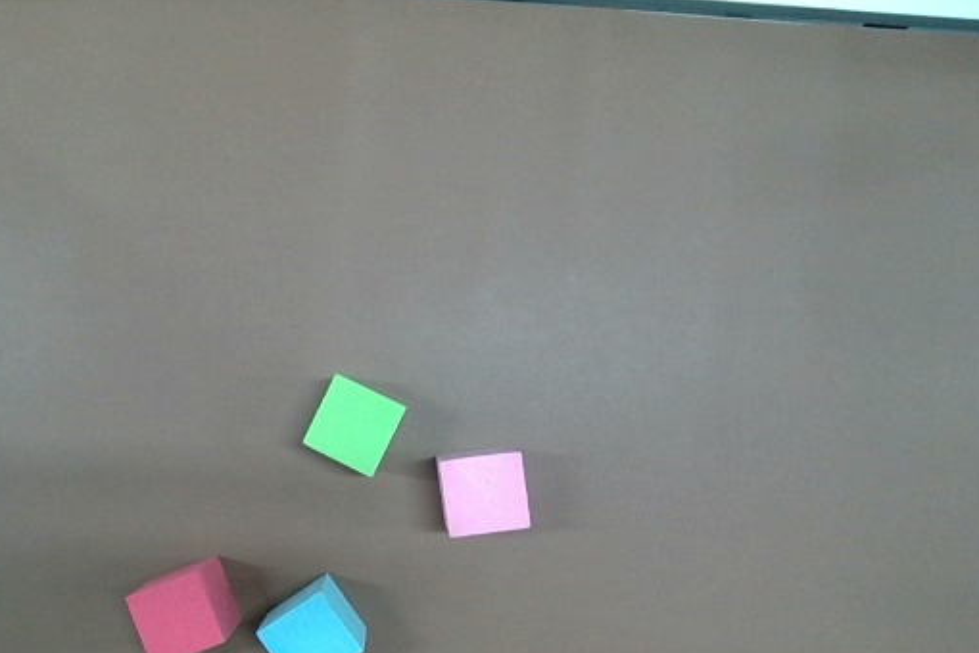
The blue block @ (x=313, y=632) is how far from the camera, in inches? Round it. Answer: 22
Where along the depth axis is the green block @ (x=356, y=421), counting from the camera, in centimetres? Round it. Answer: 56
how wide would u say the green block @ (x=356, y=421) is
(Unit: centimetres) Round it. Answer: 6
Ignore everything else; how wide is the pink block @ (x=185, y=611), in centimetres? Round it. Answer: 8
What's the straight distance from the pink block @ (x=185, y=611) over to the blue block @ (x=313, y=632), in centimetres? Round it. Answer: 10
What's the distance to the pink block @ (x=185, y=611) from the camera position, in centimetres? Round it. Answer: 57
